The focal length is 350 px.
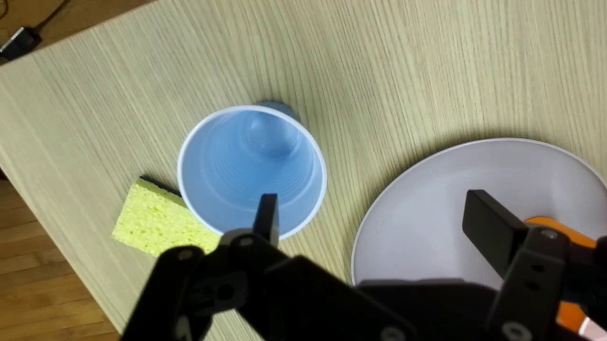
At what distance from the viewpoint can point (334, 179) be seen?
34.5 centimetres

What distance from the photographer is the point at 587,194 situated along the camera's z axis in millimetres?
337

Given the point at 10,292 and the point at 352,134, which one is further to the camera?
the point at 10,292

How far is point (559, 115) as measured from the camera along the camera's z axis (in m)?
0.32

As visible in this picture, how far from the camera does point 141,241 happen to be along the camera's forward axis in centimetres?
35.1

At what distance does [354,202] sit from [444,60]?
6.11 inches

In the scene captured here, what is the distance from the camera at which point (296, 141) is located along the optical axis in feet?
1.06

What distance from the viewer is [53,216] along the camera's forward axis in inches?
14.58

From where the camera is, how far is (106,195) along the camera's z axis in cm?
35.9

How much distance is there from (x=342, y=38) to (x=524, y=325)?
0.27m

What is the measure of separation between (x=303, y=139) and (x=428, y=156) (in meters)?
0.12

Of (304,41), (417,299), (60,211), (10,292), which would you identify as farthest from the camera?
(10,292)

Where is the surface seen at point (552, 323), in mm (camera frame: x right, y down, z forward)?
(52, 32, 73)

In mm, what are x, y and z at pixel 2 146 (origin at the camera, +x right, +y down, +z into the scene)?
(-301, -24, 345)

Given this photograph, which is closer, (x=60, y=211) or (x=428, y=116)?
(x=428, y=116)

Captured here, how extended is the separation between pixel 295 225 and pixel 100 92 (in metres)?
0.23

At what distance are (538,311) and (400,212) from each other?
0.28 m

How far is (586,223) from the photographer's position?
345mm

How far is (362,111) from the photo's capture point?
0.32m

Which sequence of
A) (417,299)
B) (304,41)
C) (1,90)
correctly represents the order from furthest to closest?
(1,90)
(304,41)
(417,299)

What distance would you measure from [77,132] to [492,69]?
15.29 inches

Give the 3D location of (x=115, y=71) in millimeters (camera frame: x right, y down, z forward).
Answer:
(-171, -90, 314)

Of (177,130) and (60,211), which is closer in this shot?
(177,130)
